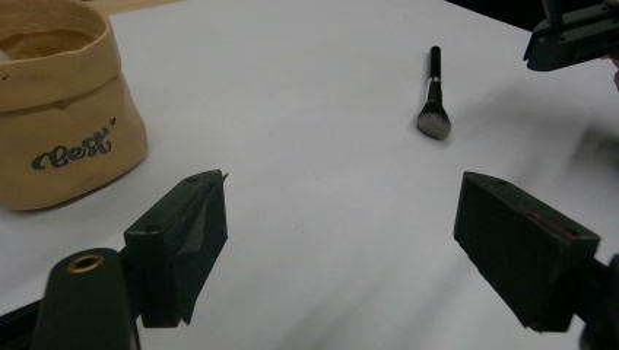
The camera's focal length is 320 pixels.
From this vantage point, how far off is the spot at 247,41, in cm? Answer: 32.3 cm or so.
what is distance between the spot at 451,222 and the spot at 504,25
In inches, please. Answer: roughly 16.0 in
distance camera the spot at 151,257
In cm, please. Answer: About 6.4 cm from the camera.
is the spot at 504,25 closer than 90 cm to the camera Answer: Yes.
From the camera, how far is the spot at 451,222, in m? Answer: Around 0.193 m.
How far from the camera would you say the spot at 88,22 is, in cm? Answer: 16.1 cm or so.
